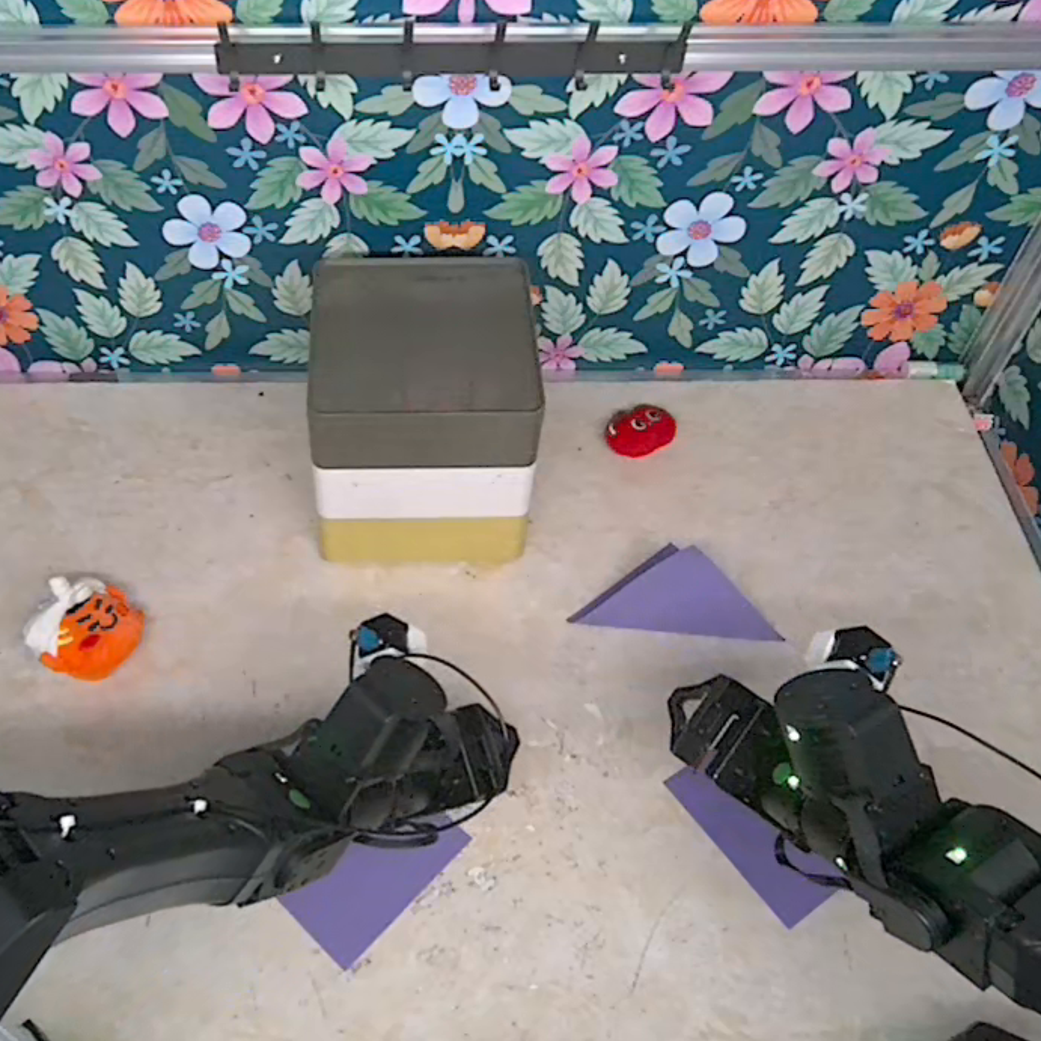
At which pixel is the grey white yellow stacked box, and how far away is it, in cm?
(428, 372), 118.9 cm
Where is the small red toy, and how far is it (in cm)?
(638, 433), 113.8 cm
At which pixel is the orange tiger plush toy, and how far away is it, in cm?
(85, 628), 96.4 cm
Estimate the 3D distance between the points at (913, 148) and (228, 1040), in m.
0.982
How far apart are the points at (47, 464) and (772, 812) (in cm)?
78.4
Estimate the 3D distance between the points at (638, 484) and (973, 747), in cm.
45.3
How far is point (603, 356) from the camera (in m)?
1.245
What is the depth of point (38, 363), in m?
1.245
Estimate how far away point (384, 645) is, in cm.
81.6
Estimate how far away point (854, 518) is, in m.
1.116
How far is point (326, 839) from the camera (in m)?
0.666
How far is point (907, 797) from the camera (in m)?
0.626
